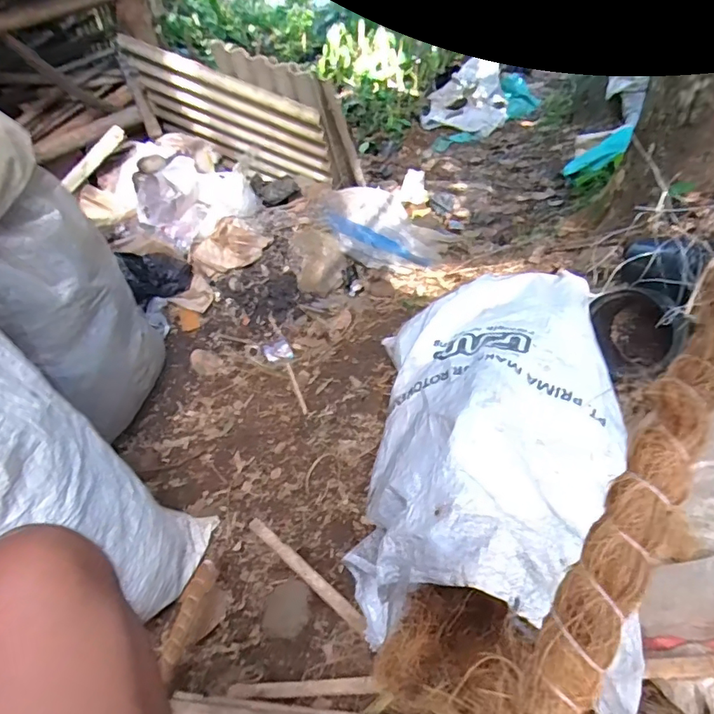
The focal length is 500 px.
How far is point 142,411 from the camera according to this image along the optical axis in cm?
114.0

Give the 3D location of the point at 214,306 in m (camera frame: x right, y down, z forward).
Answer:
(-0.389, -0.138, 1.371)

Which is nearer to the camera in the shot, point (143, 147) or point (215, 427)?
point (215, 427)

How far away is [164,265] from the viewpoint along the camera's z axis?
1.36 meters

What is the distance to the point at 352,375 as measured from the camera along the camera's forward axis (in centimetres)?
118.4

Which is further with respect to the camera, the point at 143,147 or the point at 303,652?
the point at 143,147

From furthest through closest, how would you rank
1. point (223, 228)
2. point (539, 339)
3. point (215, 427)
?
point (223, 228)
point (215, 427)
point (539, 339)

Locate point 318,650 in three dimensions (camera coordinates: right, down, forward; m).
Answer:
(-0.057, 0.433, 0.743)

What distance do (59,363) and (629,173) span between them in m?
1.61

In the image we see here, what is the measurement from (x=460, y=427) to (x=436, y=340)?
36.8 centimetres

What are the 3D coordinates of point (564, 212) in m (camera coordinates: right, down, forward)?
(0.860, -0.599, 2.085)

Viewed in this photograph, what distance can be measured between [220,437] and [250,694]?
55.1cm

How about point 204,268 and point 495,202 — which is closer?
point 204,268

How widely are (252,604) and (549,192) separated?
224.5 centimetres

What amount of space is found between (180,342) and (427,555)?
0.98 m

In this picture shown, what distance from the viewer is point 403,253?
1686 millimetres

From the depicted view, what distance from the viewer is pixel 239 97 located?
1.58 metres

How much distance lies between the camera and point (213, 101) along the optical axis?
172.1 cm

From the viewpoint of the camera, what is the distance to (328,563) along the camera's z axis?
2.778ft

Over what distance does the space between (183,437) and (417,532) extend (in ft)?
2.55

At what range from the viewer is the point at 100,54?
2.21 m

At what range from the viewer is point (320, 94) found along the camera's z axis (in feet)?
4.82

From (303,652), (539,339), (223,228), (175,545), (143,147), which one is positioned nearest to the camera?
(303,652)
